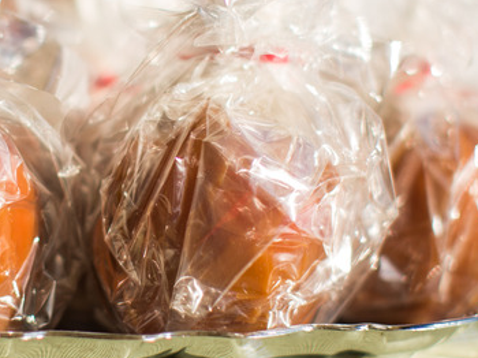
Depth to the surface at (48, 179), please. Answer in cm. Round it. Leave out the unit. Answer: 46
Estimate the distance that separates the caramel apple at (213, 228) and the silver tray at (85, 342). Answer in cm. Round it. Leave out the unit. Answer: 6
Tell me if the silver tray at (85, 342) is nearer to the camera than 30 cm. (yes/no) Answer: No.
Checking: how far is the caramel apple at (213, 228) from my camera right now, in cm? Round it. Leave out the unit. Answer: 43
Between the surface at (48, 179) and the surface at (363, 248), what's the distance, in cm? Round it. Leave out the unit. Answer: 11
Compute the depth of the surface at (241, 29) in camera coordinates. Answer in cm. Round it. Leave out the unit. Answer: 46
